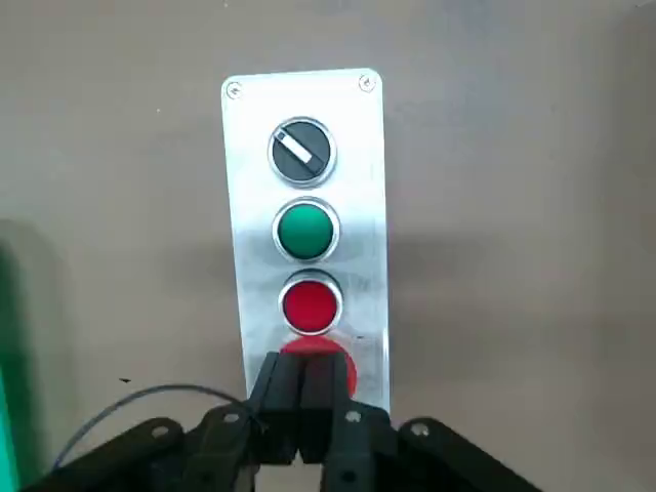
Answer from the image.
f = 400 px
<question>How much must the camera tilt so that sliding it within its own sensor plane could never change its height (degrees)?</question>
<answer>approximately 9 deg</answer>
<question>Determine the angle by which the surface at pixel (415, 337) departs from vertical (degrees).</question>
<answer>approximately 90 deg</answer>
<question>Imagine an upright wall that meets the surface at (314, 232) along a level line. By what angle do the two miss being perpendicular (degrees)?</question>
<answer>approximately 0 deg</answer>
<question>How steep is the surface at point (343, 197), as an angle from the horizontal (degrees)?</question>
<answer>approximately 3 deg</answer>
